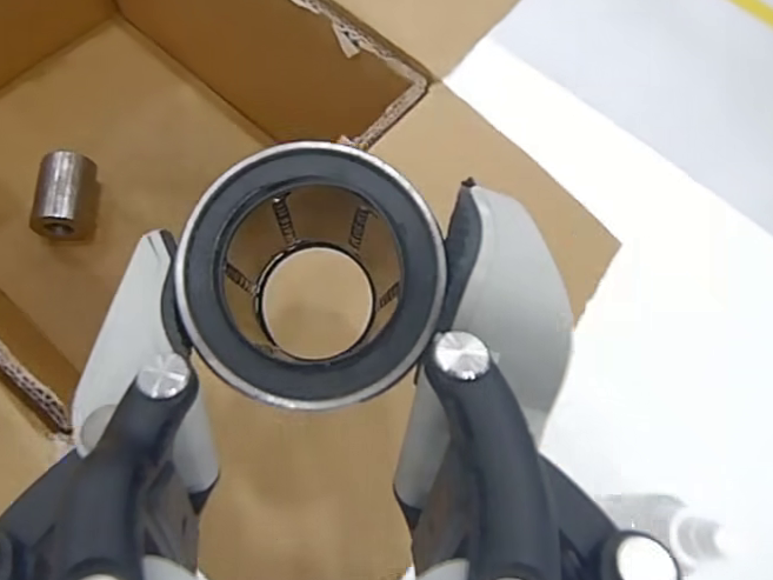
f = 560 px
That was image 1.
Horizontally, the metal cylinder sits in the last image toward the left.
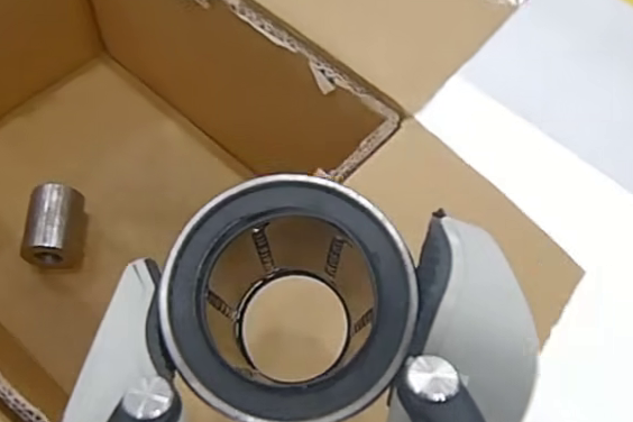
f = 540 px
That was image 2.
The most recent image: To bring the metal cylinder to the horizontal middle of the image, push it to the right.
